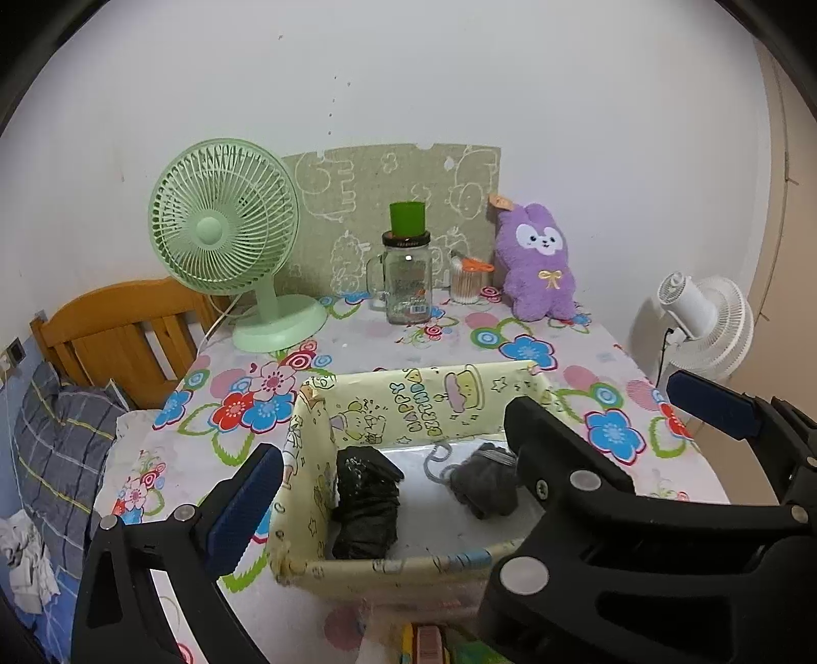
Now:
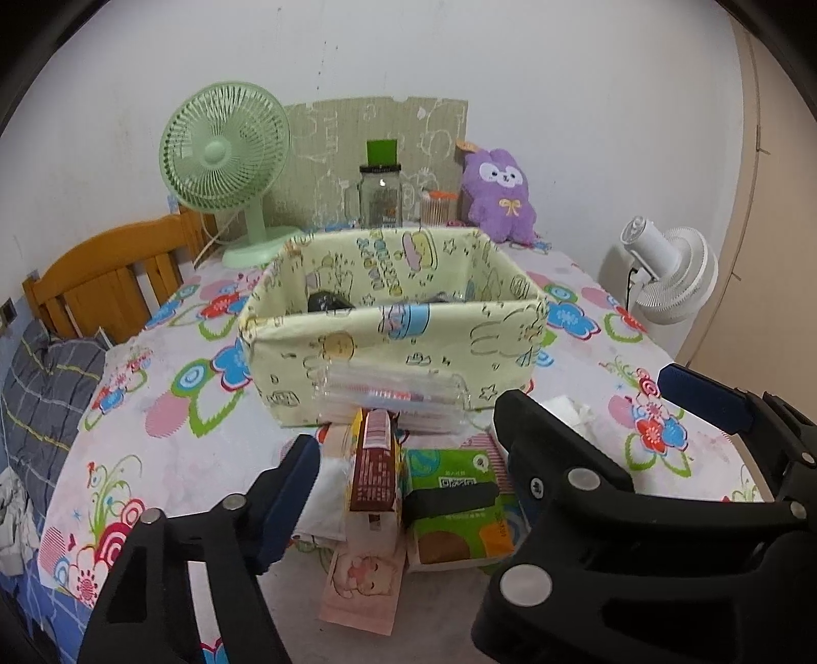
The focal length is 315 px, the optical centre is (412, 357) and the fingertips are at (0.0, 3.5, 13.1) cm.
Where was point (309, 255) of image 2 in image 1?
[333, 399]
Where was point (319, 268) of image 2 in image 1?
[346, 412]
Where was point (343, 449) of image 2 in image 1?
[391, 639]
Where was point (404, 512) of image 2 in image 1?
out of view
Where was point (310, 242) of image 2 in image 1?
[333, 386]
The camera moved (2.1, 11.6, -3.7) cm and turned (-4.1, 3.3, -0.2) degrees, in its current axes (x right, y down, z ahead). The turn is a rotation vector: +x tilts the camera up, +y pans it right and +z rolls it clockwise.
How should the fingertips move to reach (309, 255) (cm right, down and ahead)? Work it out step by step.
In image 1: (333, 399)
Lens distortion: too large to triangulate
Depth ≈ 28.6 cm
Right of the camera ≈ -10.0 cm
Down from the camera ≈ -10.0 cm
From the fingertips = (right, down, depth) - fingertips = (-10.0, -10.0, 28.6) - (0.0, 3.5, 13.1) = (-10.0, -13.5, 15.5) cm
Between the fingers? no
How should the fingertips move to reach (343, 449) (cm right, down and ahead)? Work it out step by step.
In image 1: (391, 639)
Lens distortion: too large to triangulate
Depth ≈ 19.5 cm
Right of the camera ≈ -4.5 cm
Down from the camera ≈ 6.0 cm
From the fingertips = (right, down, depth) - fingertips = (-4.5, 6.0, 19.5) - (0.0, 3.5, 13.1) = (-4.5, 2.5, 6.4) cm
Between the fingers? no
